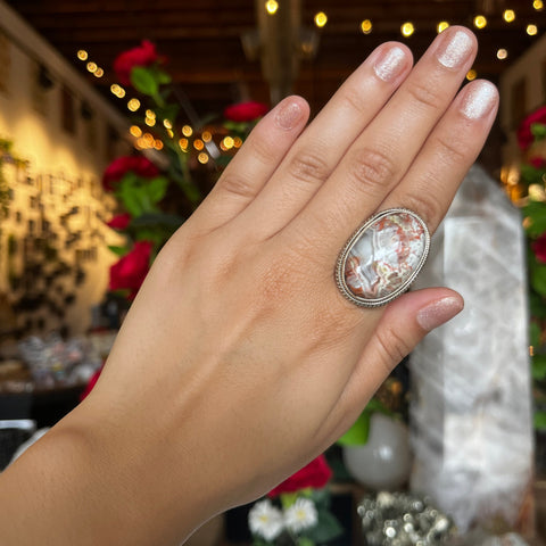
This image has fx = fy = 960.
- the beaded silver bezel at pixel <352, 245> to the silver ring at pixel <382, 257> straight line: 0.4 in
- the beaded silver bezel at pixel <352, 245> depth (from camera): 12.1 in
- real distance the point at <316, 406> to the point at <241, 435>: 1.1 in
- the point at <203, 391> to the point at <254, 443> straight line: 0.9 in
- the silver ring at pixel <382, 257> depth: 12.1 in
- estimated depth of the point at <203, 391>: 11.7 in
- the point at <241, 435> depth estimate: 11.4 in
